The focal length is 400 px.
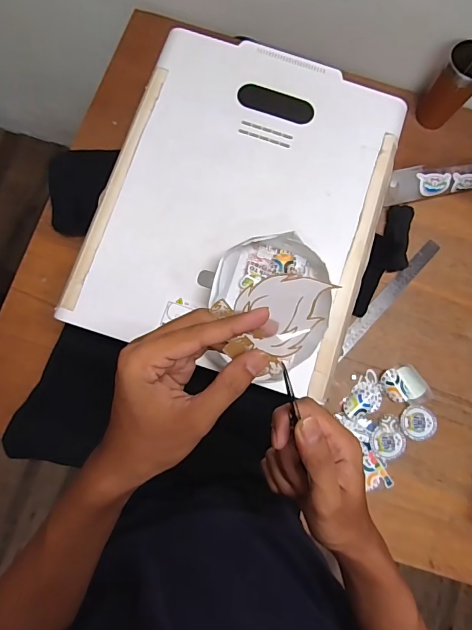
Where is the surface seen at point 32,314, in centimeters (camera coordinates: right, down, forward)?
(-36.1, -0.2, 71.4)

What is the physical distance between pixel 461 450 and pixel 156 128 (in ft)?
2.469

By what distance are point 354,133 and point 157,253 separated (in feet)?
1.164

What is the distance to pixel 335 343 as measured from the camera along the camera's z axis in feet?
1.895

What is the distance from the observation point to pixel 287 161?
617mm

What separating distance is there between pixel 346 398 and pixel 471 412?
0.761ft

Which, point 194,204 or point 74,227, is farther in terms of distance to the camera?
point 74,227

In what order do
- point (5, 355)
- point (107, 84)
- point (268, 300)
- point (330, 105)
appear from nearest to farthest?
point (268, 300)
point (330, 105)
point (5, 355)
point (107, 84)

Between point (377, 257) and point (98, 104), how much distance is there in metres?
0.637

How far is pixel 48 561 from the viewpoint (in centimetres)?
28.3

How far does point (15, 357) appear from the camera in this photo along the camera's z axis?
701 mm

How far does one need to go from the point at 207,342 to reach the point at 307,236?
0.382 metres

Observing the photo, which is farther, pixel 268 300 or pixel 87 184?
pixel 87 184

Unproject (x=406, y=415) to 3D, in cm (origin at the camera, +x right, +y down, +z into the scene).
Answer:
(30.6, 18.1, 72.2)

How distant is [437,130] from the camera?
83.9 cm

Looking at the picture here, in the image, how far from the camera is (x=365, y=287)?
0.770 metres

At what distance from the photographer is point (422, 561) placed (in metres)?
0.690

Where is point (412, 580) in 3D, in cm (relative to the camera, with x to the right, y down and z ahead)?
(60.6, 91.0, 138.0)

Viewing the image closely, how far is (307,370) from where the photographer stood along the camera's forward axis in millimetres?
559

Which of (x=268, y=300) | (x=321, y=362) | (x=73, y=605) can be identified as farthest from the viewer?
(x=321, y=362)

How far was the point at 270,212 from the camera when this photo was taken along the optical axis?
0.602 m

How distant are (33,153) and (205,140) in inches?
53.11

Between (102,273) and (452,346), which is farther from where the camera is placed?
(452,346)
